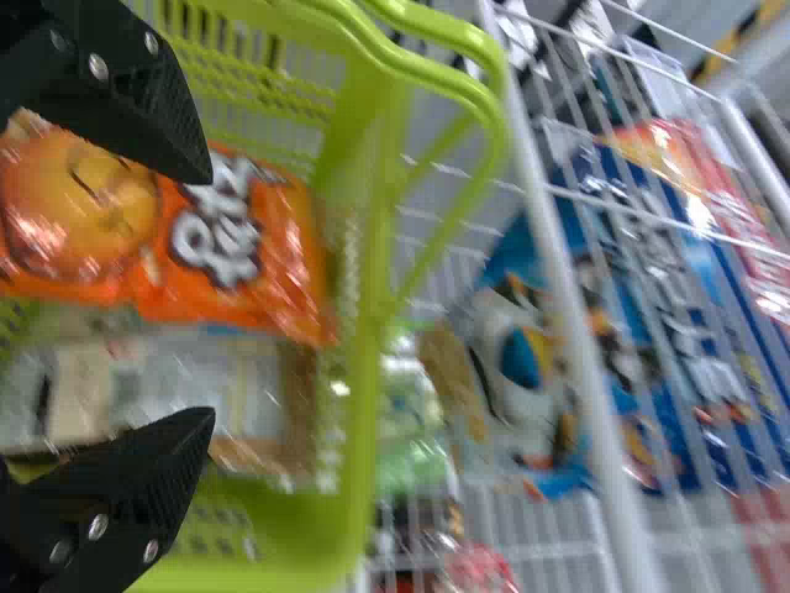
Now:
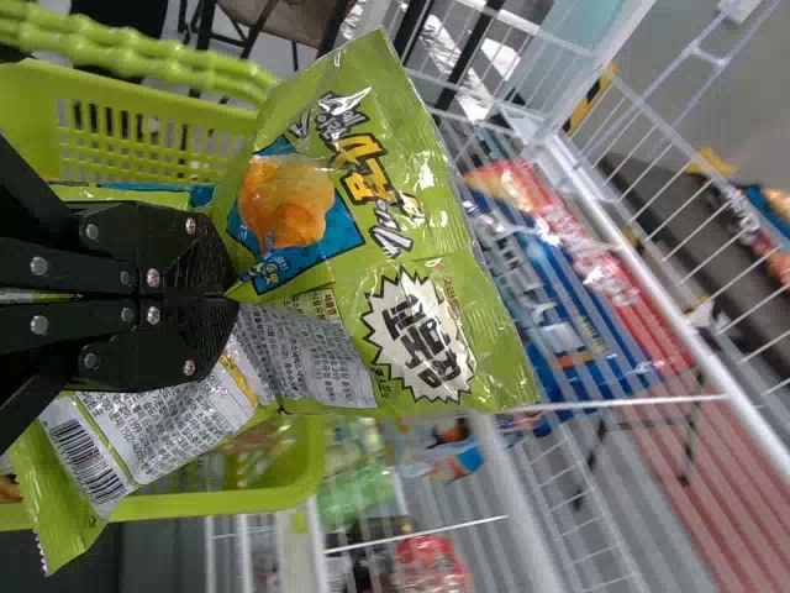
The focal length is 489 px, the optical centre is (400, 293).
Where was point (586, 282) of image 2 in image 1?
[761, 308]
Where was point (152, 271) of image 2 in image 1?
moved
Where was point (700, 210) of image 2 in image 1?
out of view
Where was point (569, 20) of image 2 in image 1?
out of view
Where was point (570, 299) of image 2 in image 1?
[734, 329]
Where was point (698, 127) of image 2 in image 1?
out of view
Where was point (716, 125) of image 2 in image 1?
out of view
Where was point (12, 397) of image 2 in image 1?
on the gripper
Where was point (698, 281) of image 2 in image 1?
out of view
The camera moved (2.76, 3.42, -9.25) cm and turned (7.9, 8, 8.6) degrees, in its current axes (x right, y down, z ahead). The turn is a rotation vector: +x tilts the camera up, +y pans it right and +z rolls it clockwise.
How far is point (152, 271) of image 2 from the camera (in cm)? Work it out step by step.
Match in image 1: it moved, so can't triangulate
Depth ~ 12.8 cm
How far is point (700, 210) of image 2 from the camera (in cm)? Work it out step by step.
Match in image 1: out of view, so can't triangulate
Depth ~ 130.4 cm
